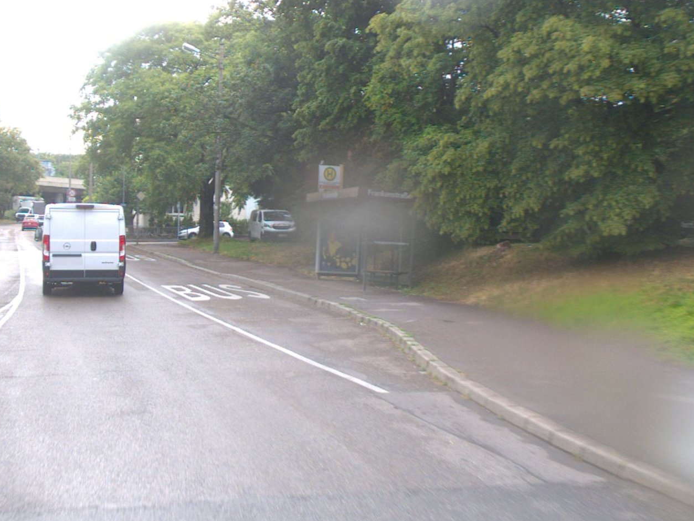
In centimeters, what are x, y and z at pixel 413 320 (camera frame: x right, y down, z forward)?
(119, 102, 1614)

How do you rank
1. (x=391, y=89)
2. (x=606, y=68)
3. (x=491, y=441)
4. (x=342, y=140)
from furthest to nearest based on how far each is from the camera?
(x=342, y=140), (x=391, y=89), (x=606, y=68), (x=491, y=441)

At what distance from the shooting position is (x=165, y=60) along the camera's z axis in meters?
53.6

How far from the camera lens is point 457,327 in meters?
14.9

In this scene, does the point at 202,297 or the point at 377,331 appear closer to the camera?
the point at 377,331

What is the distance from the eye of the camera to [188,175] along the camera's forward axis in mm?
49259

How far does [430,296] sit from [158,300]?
6407 mm

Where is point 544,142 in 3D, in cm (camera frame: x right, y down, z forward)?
(417, -239, 1925)

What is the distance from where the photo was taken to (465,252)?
25.0m

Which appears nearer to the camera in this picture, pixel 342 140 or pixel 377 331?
pixel 377 331

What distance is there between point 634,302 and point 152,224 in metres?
57.1

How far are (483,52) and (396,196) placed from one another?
169 inches

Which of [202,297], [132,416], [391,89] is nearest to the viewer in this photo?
[132,416]

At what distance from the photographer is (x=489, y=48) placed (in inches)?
827

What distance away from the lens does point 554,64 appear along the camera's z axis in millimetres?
17307

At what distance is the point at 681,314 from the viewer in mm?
13604

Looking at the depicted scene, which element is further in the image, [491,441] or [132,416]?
[132,416]

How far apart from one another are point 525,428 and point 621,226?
45.4ft

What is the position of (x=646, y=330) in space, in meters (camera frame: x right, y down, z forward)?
(4.45, 0.98, 13.67)

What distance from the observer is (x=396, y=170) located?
87.8ft

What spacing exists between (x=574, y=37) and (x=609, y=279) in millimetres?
4495

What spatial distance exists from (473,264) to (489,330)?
9483 millimetres

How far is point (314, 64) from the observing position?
2991cm
